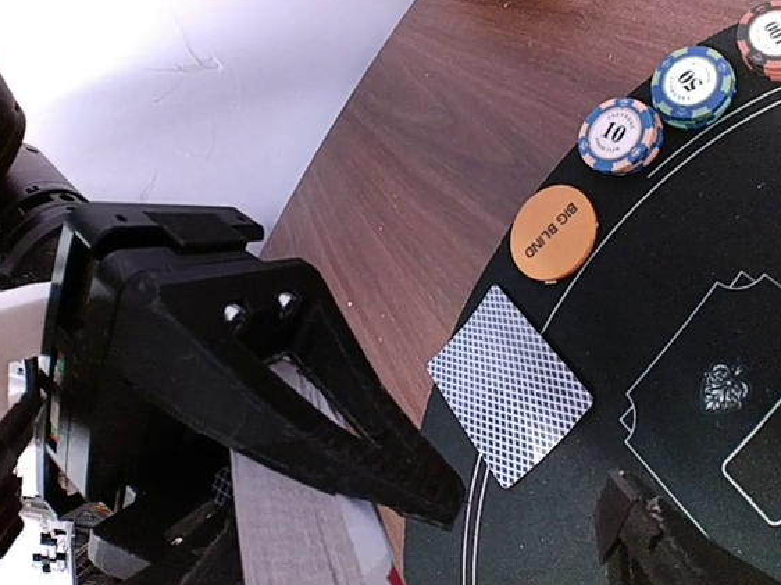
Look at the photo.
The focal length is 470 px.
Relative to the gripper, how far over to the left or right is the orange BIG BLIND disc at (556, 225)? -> 57 mm right
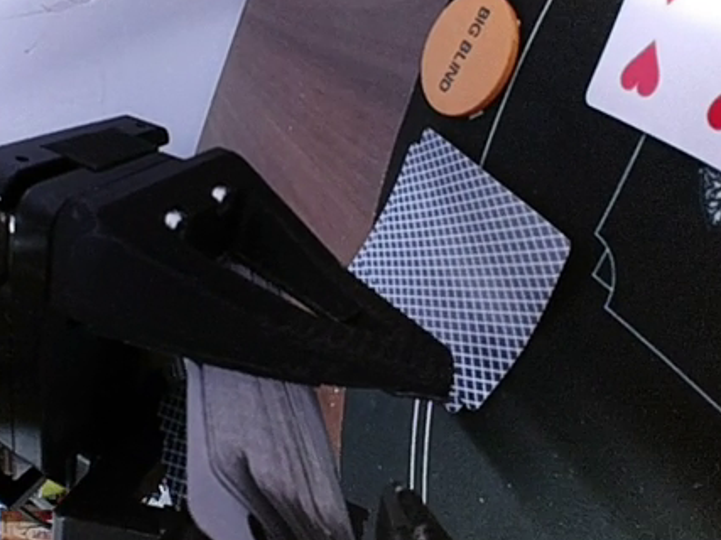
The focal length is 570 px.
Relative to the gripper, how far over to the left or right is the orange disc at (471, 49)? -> 60 mm right
